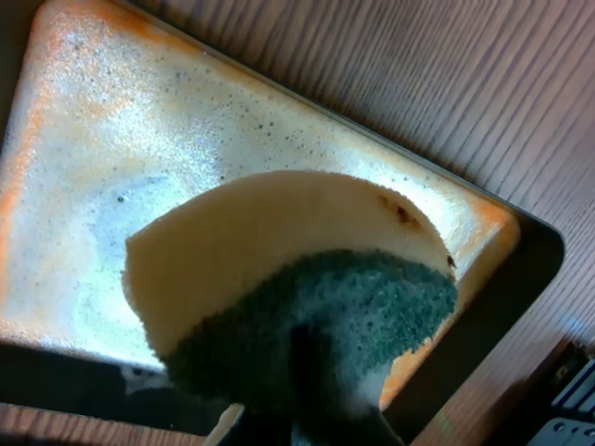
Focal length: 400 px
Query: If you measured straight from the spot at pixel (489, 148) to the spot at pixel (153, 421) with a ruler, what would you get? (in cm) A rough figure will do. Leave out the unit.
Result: 23
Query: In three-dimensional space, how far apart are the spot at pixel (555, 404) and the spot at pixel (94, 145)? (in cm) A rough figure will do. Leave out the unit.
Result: 37
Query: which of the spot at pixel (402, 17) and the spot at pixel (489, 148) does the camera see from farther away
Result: spot at pixel (489, 148)
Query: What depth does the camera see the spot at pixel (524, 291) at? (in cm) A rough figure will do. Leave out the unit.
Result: 22
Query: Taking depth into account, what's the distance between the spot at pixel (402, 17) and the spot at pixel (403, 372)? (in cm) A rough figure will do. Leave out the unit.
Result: 22
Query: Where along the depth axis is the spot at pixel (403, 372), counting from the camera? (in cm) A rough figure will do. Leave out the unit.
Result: 27
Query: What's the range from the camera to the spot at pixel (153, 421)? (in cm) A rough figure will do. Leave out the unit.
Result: 22
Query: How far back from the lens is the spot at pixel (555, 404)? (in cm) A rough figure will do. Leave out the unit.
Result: 31
